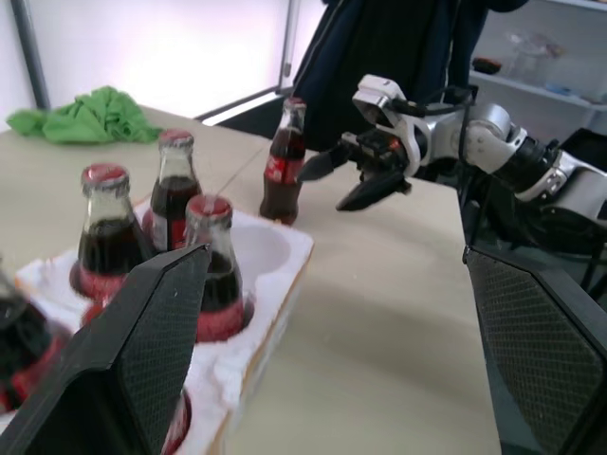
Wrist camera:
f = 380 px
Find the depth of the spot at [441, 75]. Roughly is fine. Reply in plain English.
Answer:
From where the picture was taken, the spot at [441, 75] is about 868mm away.
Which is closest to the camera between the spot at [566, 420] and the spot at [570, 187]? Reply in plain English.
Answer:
Comparing the spot at [566, 420] with the spot at [570, 187], the nearer to the camera is the spot at [566, 420].
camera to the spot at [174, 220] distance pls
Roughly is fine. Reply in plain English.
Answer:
The camera is separated from the spot at [174, 220] by 329mm.
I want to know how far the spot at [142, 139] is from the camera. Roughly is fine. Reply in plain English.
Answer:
The spot at [142, 139] lies at roughly 702mm from the camera.
